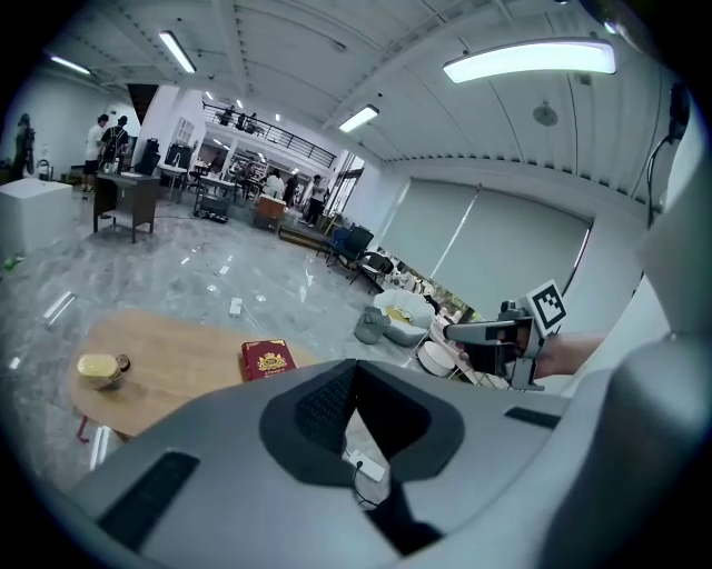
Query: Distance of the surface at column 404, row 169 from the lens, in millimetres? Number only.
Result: 3232
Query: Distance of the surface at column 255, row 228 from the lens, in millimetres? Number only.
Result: 3296
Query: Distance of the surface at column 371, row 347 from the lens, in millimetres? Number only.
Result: 1681
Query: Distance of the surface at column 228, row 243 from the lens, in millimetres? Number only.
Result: 2159
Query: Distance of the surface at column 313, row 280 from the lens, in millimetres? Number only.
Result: 2449
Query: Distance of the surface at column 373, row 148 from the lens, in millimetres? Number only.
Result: 3421
